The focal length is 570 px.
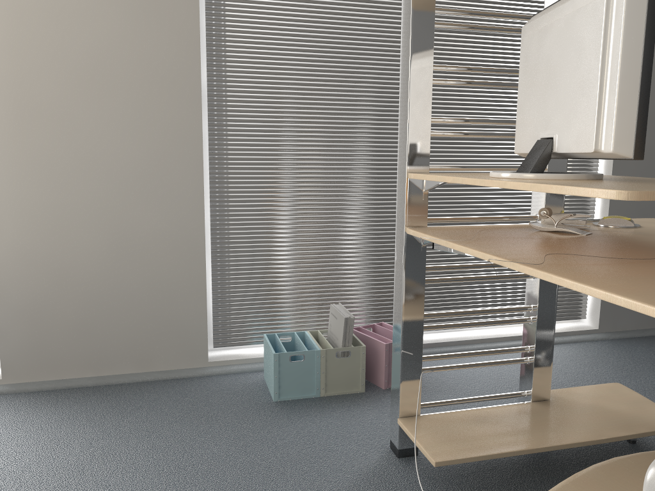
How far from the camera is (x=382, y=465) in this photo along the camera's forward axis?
1.74 metres

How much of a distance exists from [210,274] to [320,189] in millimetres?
621

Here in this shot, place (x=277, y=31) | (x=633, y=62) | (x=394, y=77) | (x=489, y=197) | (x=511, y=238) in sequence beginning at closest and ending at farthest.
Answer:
(x=633, y=62) < (x=511, y=238) < (x=277, y=31) < (x=394, y=77) < (x=489, y=197)

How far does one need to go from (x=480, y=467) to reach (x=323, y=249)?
1.18 m

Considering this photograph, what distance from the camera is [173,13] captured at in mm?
2197

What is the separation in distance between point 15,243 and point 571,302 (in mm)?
2625

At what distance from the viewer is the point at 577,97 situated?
1.17 m

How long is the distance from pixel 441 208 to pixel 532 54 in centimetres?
134

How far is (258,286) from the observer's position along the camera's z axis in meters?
2.52

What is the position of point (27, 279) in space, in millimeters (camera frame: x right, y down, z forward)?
(-1169, 133, 2208)

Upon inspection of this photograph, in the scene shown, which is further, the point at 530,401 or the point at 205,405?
the point at 205,405

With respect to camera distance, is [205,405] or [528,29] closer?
[528,29]

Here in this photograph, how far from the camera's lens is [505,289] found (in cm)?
286

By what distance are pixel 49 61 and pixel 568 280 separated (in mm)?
1991

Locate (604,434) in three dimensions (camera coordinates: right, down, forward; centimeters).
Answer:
(81, 55, 166)

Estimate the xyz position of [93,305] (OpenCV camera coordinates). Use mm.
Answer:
(-943, 244, 2287)

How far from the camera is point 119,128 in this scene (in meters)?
2.21

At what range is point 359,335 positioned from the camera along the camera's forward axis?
2413mm

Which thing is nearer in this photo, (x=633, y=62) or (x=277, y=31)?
(x=633, y=62)

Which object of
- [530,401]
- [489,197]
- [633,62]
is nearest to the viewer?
[633,62]

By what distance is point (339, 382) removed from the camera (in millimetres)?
2242

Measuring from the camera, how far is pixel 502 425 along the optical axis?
171 centimetres

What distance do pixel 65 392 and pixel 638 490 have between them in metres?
2.00
